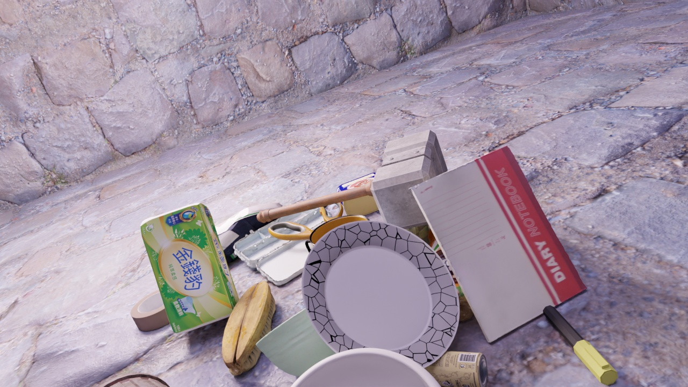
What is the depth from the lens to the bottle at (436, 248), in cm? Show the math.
Edge pixels: (431, 230), (467, 321)
Real size across the line of sight ~ 13.5 cm
Size in the image = sqrt((467 - 431)**2 + (321 - 230)**2) = 98 px
Focal length ~ 490 px
Depth = focal length * real size / size in the image = 490 * 13.5 / 98 = 67.5 cm
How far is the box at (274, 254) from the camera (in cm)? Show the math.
Edge pixels: (237, 256), (319, 208)
Real size across the line of sight ~ 18.7 cm
Size in the image = sqrt((319 - 237)**2 + (256 - 208)**2) = 95 px
Depth = focal length * real size / size in the image = 490 * 18.7 / 95 = 96.5 cm
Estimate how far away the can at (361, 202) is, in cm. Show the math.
Edge pixels: (336, 188), (375, 175)
Real size across the line of sight ~ 8.8 cm
Size in the image = sqrt((375 - 336)**2 + (188 - 175)**2) = 41 px
Depth = focal length * real size / size in the image = 490 * 8.8 / 41 = 105.2 cm
